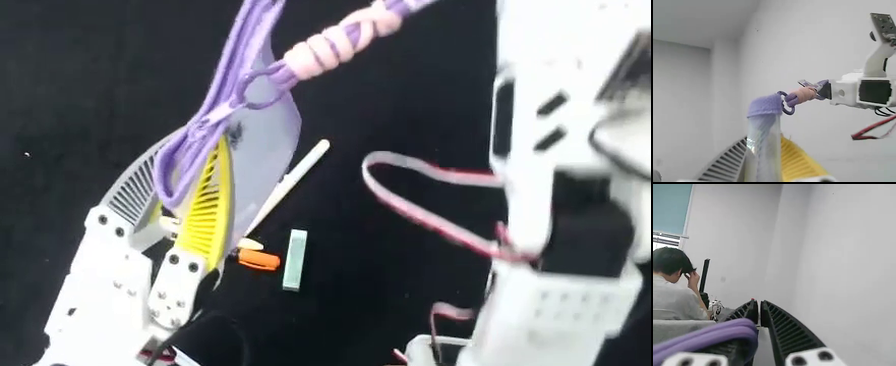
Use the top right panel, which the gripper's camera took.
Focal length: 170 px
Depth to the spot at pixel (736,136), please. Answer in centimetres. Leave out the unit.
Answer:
177.6
